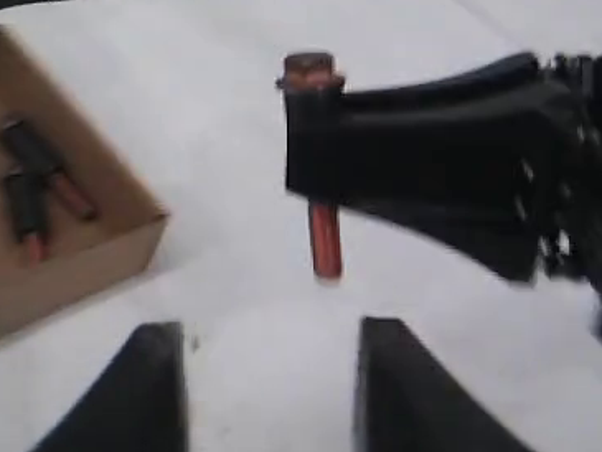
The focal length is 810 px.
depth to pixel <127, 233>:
369 mm
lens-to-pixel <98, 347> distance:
370 mm
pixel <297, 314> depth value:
421 mm
